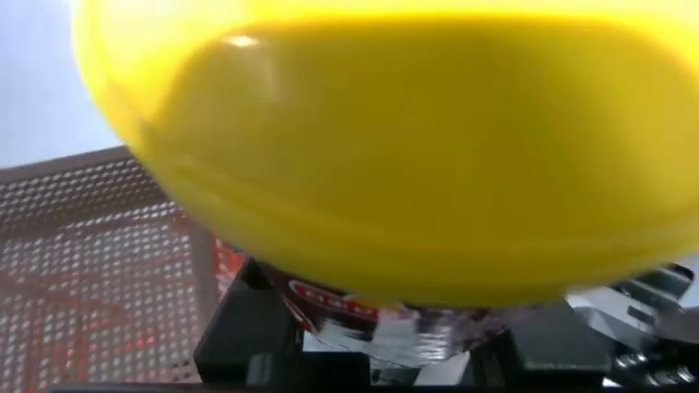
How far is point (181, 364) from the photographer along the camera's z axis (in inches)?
14.00

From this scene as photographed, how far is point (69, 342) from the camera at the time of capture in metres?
0.34
